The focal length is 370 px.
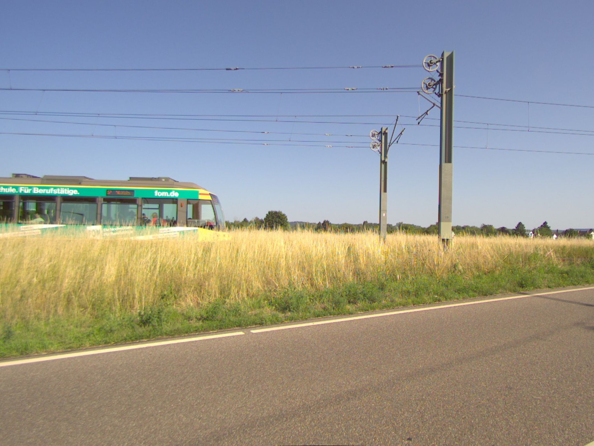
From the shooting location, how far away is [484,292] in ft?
26.2

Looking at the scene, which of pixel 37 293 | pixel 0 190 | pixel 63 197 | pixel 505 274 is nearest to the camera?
pixel 37 293

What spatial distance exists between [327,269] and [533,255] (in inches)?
295

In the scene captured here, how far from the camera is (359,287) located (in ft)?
24.0

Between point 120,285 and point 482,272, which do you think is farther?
point 482,272

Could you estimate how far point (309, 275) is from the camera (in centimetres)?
819

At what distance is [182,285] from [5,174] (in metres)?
15.8

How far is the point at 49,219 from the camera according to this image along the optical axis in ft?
56.5

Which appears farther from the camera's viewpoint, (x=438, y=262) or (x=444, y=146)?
(x=444, y=146)

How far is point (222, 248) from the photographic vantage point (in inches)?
351

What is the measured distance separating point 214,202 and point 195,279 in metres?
12.9

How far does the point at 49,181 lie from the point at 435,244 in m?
17.0

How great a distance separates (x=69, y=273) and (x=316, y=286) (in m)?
4.61

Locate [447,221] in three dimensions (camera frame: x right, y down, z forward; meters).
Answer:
(5.18, -0.05, 12.24)

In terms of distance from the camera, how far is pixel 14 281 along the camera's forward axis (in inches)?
256

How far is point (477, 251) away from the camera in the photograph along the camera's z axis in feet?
35.6

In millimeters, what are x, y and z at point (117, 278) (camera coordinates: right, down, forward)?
(-3352, 1008, 7106)

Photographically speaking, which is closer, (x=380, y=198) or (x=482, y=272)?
(x=482, y=272)

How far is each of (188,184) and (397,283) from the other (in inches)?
486

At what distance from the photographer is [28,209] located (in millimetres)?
19973

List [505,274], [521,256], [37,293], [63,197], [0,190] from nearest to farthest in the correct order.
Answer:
[37,293] < [505,274] < [521,256] < [0,190] < [63,197]

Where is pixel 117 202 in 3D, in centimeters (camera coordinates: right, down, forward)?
(-814, -91, 1731)

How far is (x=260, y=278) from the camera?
7933 millimetres
